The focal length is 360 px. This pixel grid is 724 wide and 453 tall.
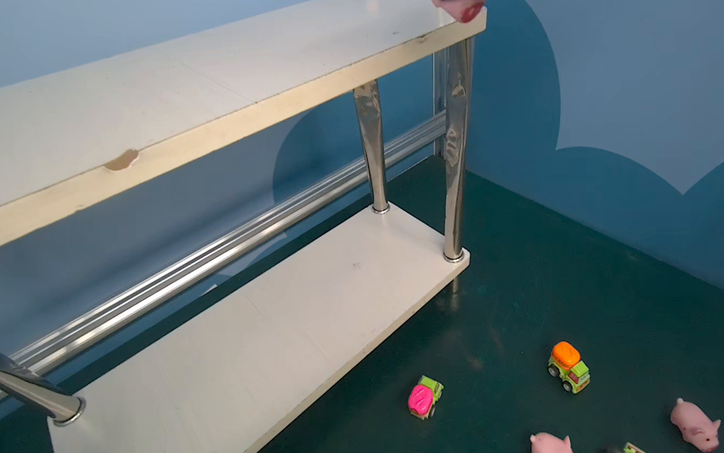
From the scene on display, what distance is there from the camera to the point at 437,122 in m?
0.742

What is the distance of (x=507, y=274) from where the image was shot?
548 mm

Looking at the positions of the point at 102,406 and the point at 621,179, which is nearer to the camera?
the point at 102,406

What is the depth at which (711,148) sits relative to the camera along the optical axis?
46.7cm

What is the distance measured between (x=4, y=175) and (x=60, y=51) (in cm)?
29.3

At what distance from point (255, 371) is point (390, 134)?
0.483 m

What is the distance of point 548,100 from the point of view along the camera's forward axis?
2.011ft

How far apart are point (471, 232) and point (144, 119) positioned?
0.516m

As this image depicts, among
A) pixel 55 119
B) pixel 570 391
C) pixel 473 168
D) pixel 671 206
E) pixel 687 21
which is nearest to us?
pixel 55 119

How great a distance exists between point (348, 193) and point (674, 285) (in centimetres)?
54.7

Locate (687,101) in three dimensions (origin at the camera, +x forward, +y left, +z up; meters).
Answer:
(0.468, -0.454, 0.162)

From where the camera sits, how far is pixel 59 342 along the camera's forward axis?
1.552 feet

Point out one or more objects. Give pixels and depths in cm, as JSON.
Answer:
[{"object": "top board", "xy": [174, 110], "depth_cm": 22.8}]

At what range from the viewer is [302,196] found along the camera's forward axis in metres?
0.613

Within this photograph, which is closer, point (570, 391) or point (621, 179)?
point (570, 391)

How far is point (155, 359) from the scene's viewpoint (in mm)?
452

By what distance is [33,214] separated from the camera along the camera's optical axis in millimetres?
182

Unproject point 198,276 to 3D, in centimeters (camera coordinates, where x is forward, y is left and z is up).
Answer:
(54.0, 22.4, -6.8)
